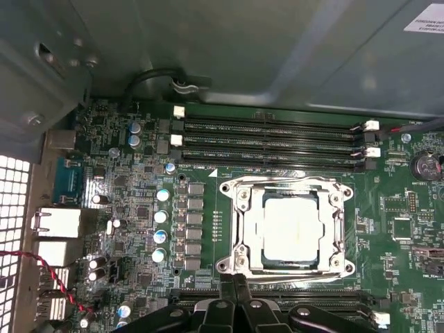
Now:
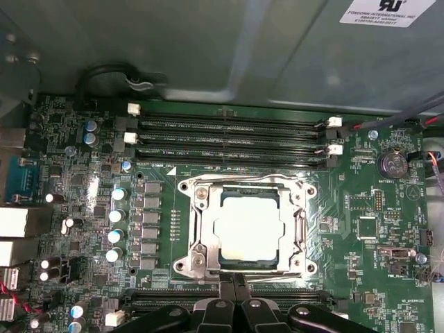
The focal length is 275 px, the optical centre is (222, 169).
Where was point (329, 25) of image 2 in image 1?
[392, 32]
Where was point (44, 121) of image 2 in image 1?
[87, 123]
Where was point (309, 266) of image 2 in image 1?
[347, 266]
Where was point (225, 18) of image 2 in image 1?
[292, 25]
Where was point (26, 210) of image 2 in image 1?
[78, 211]
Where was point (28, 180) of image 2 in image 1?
[74, 181]
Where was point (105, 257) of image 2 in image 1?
[150, 257]
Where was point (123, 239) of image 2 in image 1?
[166, 240]
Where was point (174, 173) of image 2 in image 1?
[215, 175]
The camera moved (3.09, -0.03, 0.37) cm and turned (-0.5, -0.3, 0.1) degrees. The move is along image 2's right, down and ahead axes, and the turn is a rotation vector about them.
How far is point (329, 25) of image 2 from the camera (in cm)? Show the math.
Same point in image 1: (392, 32)
Lens distortion: small
Corrected for the turn = (392, 32) rotated by (0.5, 0.3, -0.1) degrees = (395, 28)
Shift in x = 395 − 329 = 66 px
Pixels from centre = 395 − 222 = 173 px
Depth = (focal length × move right − pixels from centre × move ahead) / shift = (275 × 3.09 − 173 × 0.37) / 66 = (849.75 − 64.01) / 66 = 785.74 / 66 = 11.9 cm
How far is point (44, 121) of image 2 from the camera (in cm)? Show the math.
Same point in image 1: (87, 123)
Lens distortion: small
Corrected for the turn = (87, 123) rotated by (0.5, 0.3, -0.1) degrees = (89, 121)
Shift in x = 89 − 44 = 45 px
Pixels from centre = 89 − 222 = -133 px
Depth = (focal length × move right − pixels from centre × move ahead) / shift = (275 × 3.09 − (-133) × 0.37) / 45 = (849.75 − (-49.21)) / 45 = 898.96 / 45 = 20.0 cm
